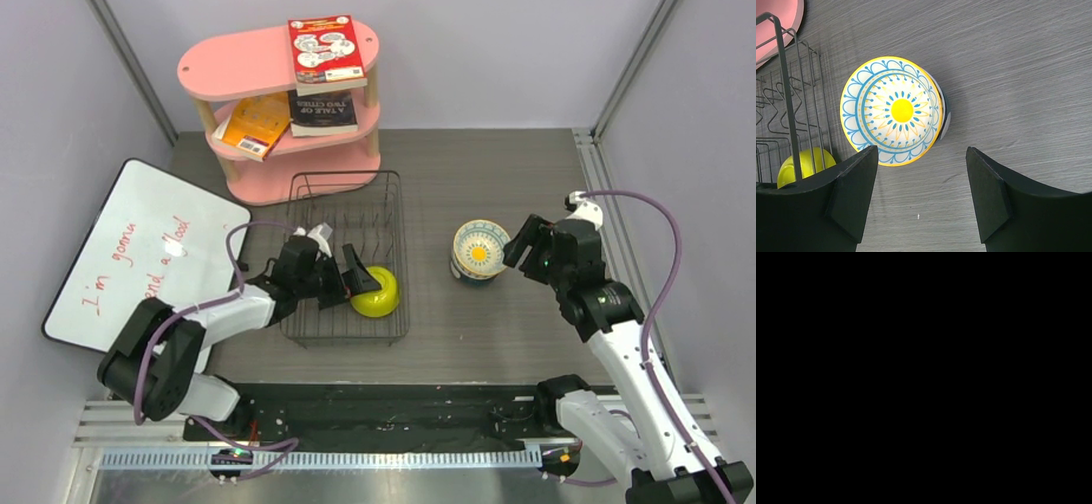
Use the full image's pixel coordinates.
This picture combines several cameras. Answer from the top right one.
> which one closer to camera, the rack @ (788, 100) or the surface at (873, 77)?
the surface at (873, 77)
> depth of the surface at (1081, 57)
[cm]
26.9 centimeters
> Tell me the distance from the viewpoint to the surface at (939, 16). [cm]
34.1 centimeters
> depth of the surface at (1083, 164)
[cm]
26.1 centimeters
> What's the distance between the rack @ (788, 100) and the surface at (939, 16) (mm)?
270 millimeters
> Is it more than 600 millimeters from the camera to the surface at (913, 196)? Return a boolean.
false
